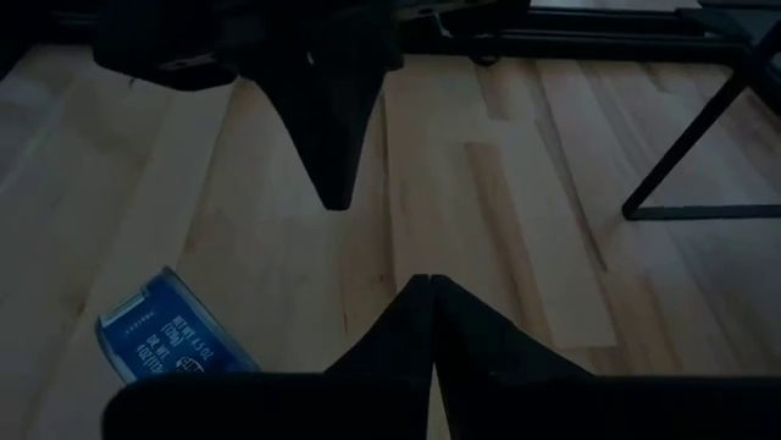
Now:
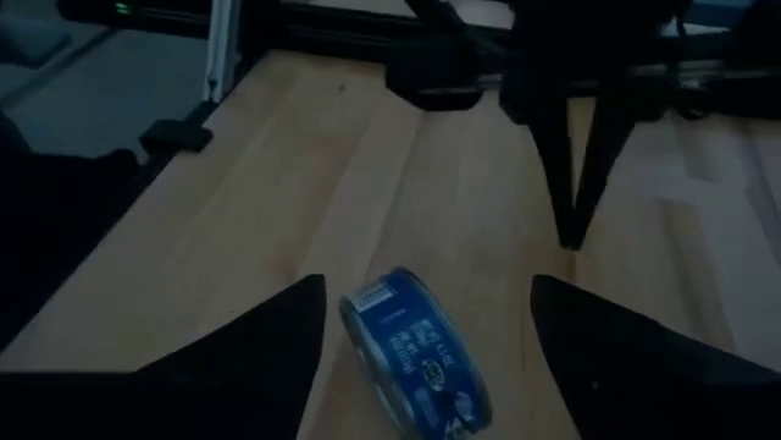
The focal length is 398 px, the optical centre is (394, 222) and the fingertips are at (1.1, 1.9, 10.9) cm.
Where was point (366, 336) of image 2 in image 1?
[109, 353]
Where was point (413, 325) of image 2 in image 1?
[164, 327]
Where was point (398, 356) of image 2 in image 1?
[147, 363]
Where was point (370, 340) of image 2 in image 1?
[112, 356]
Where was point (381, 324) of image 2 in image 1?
[127, 334]
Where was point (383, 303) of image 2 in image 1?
[132, 311]
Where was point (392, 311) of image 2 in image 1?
[140, 316]
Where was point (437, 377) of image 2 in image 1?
[195, 372]
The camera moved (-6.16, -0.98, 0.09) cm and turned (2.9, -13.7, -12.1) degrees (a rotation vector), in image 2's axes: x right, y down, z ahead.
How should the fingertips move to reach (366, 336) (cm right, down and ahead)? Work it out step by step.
In image 1: (109, 353)
Lens distortion: small
Corrected for the turn = (109, 353) rotated by (-2.9, 13.7, 12.1) degrees = (211, 310)
Disparity in x = 211 - 366 = -155 px
Pixels from centre = 211 - 394 = -183 px
Depth = (focal length · move right - pixels from centre · move ahead) / disparity = (398 · (-6.16) - (-183) · 0.09) / (-155) = (-2451.68 - (-16.47)) / (-155) = -2435.21 / (-155) = 15.7 cm
Right of the camera = (x - centre x) · depth / focal length = (366 - 394) · 15.7 / 398 = -1.1 cm
Down from the camera = (y - centre y) · depth / focal length = (336 - 222) · 15.7 / 398 = 4.5 cm
From the fingertips = (right, down, depth) - fingertips = (-1.1, 4.5, 15.7) - (1.1, 1.9, 10.9) = (-2.2, 2.6, 4.8) cm
Between the fingers? no
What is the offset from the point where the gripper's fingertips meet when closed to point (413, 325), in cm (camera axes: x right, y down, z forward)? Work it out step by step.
In image 1: (164, 327)
Lens distortion: small
Corrected for the turn = (164, 327) rotated by (-2.9, 13.7, 12.1) degrees = (259, 300)
Disparity in x = 259 - 413 = -154 px
Pixels from centre = 259 - 394 = -135 px
Depth = (focal length · move right - pixels from centre · move ahead) / disparity = (398 · (-6.16) - (-135) · 0.09) / (-154) = (-2451.68 - (-12.15)) / (-154) = -2439.53 / (-154) = 15.8 cm
Right of the camera = (x - centre x) · depth / focal length = (413 - 394) · 15.8 / 398 = 0.8 cm
Down from the camera = (y - centre y) · depth / focal length = (325 - 222) · 15.8 / 398 = 4.1 cm
From the fingertips = (right, down, depth) - fingertips = (0.8, 4.1, 15.8) - (1.1, 1.9, 10.9) = (-0.3, 2.2, 4.9) cm
Between the fingers? no
